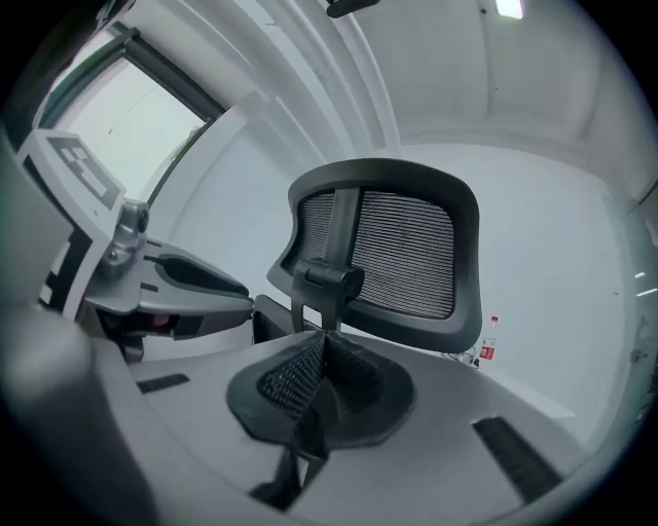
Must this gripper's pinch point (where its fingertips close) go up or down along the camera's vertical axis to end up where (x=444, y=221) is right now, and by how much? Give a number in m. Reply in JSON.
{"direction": "up", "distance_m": 0.092}

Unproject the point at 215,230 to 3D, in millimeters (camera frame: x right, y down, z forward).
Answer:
(-493, -124, 583)

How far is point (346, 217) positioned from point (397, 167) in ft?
0.24

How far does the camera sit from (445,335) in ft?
0.43

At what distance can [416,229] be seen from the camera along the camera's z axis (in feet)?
0.49

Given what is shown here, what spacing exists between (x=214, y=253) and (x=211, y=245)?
0.04m

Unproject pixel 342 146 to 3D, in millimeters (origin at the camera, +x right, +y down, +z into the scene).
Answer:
(103, -839, 1004)

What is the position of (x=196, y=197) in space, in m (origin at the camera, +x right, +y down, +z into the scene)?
(-0.514, -0.240, 0.474)

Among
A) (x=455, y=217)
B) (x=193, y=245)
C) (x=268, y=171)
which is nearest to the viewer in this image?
(x=455, y=217)

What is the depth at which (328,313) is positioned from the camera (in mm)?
149

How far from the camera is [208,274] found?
139mm

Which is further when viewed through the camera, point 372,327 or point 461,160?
point 461,160

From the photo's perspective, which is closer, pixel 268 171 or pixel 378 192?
pixel 378 192

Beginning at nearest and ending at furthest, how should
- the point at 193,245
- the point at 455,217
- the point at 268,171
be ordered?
the point at 455,217 → the point at 193,245 → the point at 268,171

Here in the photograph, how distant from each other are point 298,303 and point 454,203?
193 millimetres

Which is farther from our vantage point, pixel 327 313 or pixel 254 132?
pixel 254 132

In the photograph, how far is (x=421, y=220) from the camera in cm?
14.7

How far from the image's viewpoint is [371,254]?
175 mm

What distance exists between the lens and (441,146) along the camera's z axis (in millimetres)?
1052

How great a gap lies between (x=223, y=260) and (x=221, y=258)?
1.5 centimetres

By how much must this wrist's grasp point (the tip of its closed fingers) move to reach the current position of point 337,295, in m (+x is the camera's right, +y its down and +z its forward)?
(0.015, -0.019, 0.038)

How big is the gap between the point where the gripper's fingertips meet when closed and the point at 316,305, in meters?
0.05

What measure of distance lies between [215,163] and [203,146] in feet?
0.29

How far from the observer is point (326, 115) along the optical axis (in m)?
0.79

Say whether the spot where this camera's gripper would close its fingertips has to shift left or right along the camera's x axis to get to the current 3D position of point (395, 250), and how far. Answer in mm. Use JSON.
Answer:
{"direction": "right", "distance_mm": 80}

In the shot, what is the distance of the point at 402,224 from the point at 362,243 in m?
0.05

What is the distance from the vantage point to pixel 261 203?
30.03 inches
